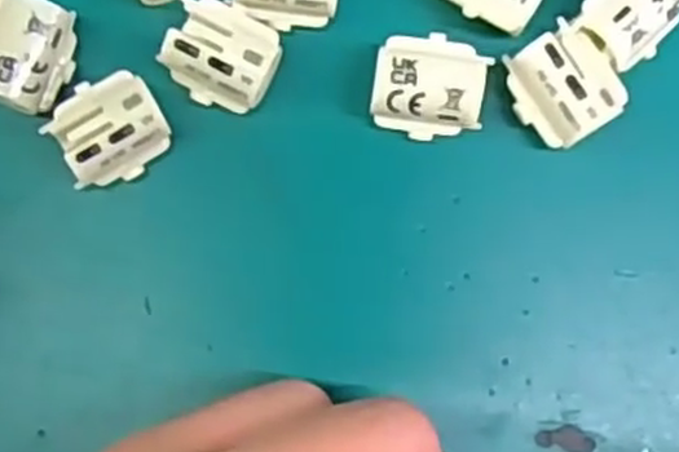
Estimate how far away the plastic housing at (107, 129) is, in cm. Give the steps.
Opposite edges: (63, 160), (157, 101)
True span ≈ 2.2 cm
Apparent span = √((157 - 63)² + (160 - 101)²) = 111 px
Focal length ≈ 950 px
Depth = focal length · true span / apparent span = 950 · 2.2 / 111 = 18.8 cm
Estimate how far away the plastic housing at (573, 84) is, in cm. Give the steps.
Opposite edges: (530, 42), (597, 130)
True span ≈ 2.3 cm
Apparent span = √((597 - 530)² + (130 - 42)²) = 111 px
Depth = focal length · true span / apparent span = 950 · 2.3 / 111 = 19.7 cm
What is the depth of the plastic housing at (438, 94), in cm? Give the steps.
Opposite edges: (372, 87), (486, 87)
True span ≈ 2.3 cm
Apparent span = 486 - 372 = 114 px
Depth = focal length · true span / apparent span = 950 · 2.3 / 114 = 19.2 cm
